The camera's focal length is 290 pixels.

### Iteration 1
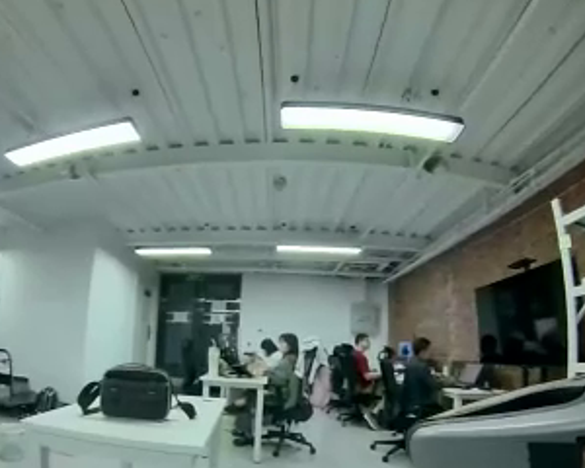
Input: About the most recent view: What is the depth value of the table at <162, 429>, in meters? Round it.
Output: By my estimate, the table at <162, 429> is 0.7 meters from the camera.
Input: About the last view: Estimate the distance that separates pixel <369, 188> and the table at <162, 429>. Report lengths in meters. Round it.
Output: The real-world distance between pixel <369, 188> and the table at <162, 429> is approximately 3.2 meters.

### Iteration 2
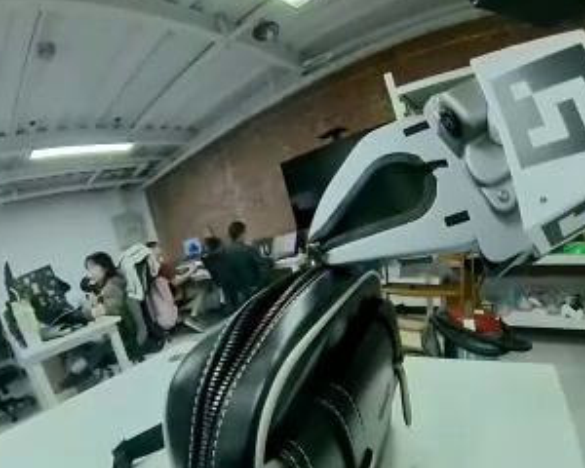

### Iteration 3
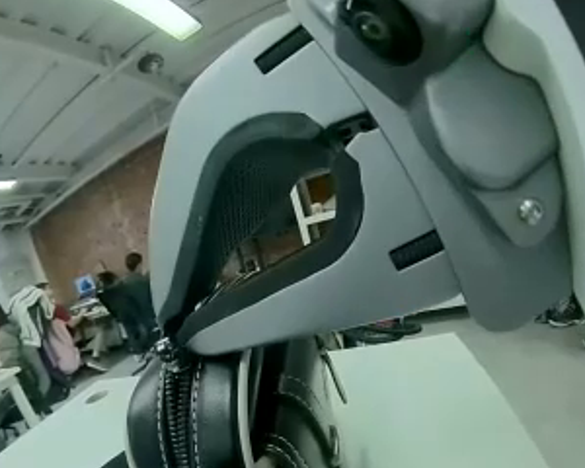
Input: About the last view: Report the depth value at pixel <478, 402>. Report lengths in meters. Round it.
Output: In camera coordinates, pixel <478, 402> has a depth of 0.3 meters.
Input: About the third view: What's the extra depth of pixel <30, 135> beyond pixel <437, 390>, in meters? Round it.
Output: Compared with pixel <437, 390>, pixel <30, 135> is farther from the lens by 2.1 meters.
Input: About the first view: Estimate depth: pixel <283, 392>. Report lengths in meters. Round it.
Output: The depth at pixel <283, 392> is 2.5 meters.
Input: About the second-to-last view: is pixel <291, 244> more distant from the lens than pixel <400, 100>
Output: Yes
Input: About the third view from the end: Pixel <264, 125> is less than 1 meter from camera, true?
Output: No
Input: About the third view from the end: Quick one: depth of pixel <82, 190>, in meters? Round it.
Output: The distance between the lens and pixel <82, 190> is 3.1 meters.
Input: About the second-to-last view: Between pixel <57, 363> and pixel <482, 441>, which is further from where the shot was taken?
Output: Between pixel <482, 441> and pixel <57, 363>, the object deeper in the scene is pixel <57, 363>.
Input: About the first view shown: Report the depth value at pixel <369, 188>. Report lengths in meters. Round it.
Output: Along the camera's viewing axis, pixel <369, 188> is 3.5 meters out.
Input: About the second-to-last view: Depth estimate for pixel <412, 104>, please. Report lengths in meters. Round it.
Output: Looking through the camera, pixel <412, 104> is about 2.4 meters away.
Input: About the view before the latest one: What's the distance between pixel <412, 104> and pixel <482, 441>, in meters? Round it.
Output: Pixel <412, 104> and pixel <482, 441> sit about 2.6 meters from each other.
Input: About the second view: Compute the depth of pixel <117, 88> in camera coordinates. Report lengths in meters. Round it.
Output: The distance from the camera to pixel <117, 88> comes out to 2.7 meters.
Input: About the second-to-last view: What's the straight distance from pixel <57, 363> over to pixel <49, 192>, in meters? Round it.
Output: Taking depth into account, pixel <57, 363> and pixel <49, 192> are 3.1 meters apart.
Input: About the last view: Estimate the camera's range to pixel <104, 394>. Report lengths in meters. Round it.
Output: The camera sees pixel <104, 394> at a depth of 0.5 meters.
